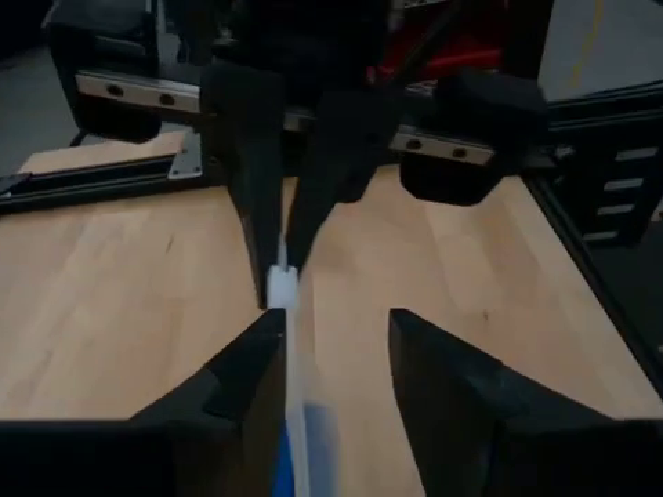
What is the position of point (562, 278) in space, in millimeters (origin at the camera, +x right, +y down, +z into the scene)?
(210, 27, 423)

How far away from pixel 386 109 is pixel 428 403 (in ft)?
0.363

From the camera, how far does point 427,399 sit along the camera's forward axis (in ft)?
0.267

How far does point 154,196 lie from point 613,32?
9.880 feet

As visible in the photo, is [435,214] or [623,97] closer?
[435,214]

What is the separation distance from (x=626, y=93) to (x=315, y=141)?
617 millimetres

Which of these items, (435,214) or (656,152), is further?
(656,152)

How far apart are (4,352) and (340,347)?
0.338 meters

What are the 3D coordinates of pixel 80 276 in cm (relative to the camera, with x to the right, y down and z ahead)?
(-29.0, 3.3, 49.4)

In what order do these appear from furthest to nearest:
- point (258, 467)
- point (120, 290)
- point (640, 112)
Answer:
1. point (640, 112)
2. point (120, 290)
3. point (258, 467)

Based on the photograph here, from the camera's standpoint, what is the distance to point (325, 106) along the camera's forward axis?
0.157 m

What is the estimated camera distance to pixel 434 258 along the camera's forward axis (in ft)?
1.505

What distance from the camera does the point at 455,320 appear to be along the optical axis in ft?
1.315

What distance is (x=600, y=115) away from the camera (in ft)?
1.947

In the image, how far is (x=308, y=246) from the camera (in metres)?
0.149

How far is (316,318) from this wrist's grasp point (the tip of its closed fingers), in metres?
0.312

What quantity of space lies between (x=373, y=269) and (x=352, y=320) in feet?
0.220

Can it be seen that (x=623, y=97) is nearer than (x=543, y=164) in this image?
No

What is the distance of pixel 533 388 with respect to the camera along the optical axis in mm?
68

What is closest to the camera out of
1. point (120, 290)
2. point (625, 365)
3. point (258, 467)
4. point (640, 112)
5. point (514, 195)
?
point (258, 467)

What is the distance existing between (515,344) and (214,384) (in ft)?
1.177

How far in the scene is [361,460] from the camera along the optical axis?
1.048 feet

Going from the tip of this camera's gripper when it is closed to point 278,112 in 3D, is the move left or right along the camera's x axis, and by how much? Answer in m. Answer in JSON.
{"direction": "left", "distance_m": 0.020}

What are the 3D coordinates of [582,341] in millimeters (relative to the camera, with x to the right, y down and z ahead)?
(201, 75, 373)

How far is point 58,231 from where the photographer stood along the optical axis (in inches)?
22.25

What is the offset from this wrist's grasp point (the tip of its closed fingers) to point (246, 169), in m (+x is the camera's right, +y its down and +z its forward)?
(-0.031, -0.047, 0.042)

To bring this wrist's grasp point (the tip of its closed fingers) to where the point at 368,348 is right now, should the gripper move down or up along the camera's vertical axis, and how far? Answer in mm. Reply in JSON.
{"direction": "down", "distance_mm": 66}
